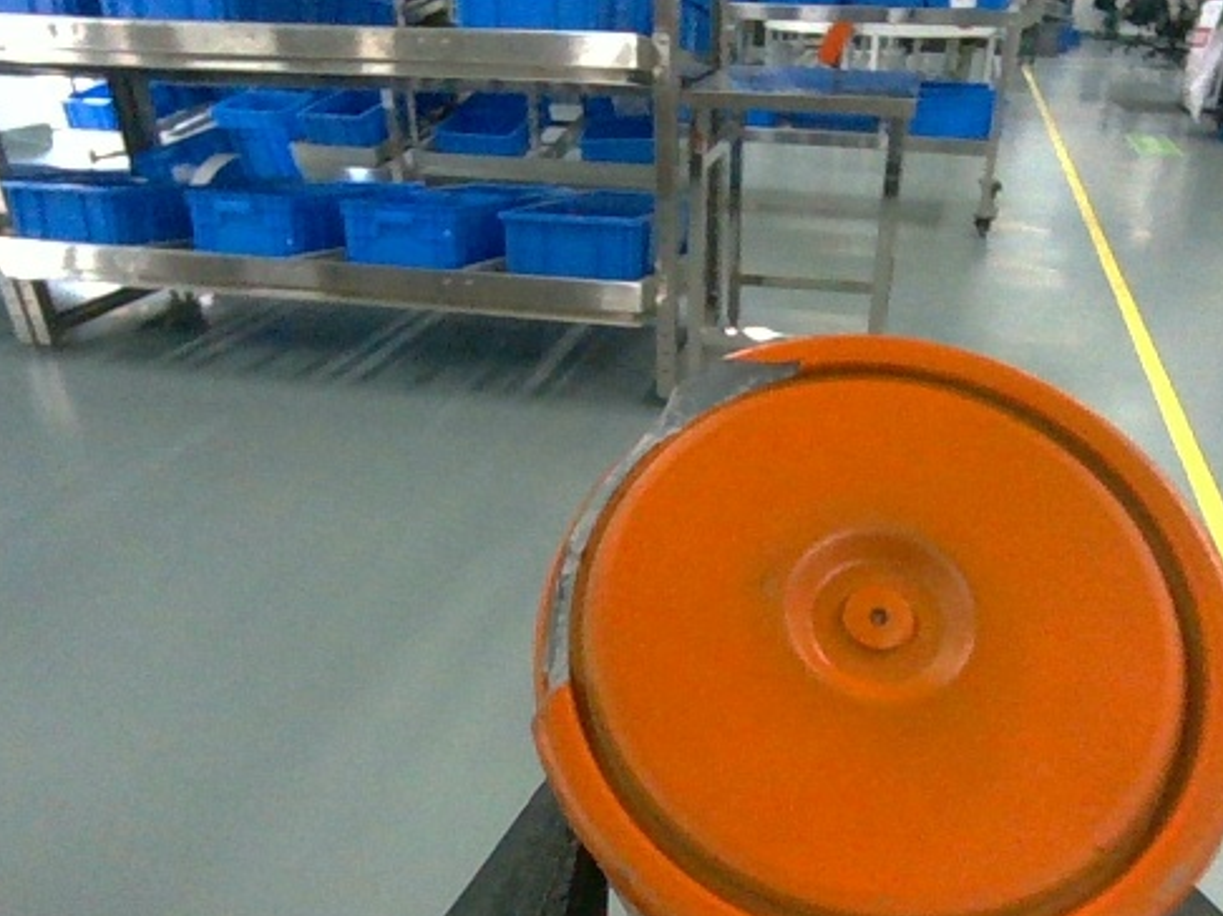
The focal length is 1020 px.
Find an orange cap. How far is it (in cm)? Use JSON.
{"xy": [897, 670], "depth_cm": 6.6}
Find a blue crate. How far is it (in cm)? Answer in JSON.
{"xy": [539, 232], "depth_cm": 236.6}
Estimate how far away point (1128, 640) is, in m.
0.066
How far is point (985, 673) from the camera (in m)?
0.066
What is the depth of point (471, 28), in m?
2.122
